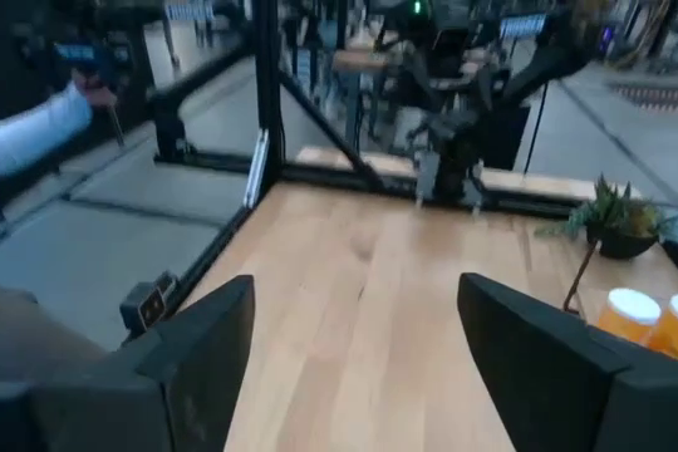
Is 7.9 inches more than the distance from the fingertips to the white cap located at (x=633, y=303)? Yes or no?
no
